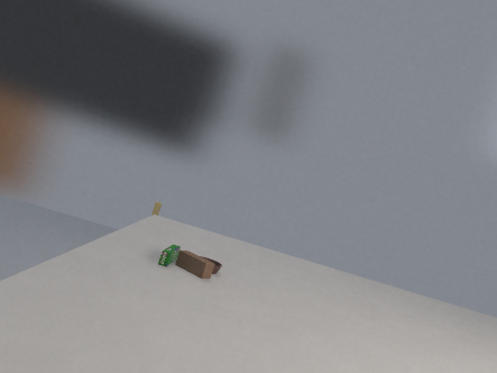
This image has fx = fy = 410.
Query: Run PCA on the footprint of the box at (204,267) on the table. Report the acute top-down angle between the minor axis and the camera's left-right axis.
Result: around 52°
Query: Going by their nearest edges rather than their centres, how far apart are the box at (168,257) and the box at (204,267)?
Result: around 0.007 m
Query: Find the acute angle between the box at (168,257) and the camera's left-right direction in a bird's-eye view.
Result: around 88°
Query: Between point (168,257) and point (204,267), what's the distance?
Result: around 0.057 m
